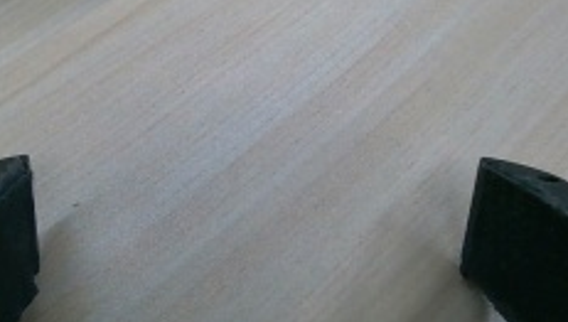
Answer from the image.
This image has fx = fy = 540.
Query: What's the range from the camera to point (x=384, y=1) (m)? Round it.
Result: 0.14
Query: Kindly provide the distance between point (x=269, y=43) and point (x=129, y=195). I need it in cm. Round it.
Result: 5
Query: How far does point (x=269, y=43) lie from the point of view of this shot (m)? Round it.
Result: 0.13
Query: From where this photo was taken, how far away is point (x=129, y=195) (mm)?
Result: 108
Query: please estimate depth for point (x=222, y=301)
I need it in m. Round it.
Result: 0.10
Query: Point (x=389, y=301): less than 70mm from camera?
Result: nope
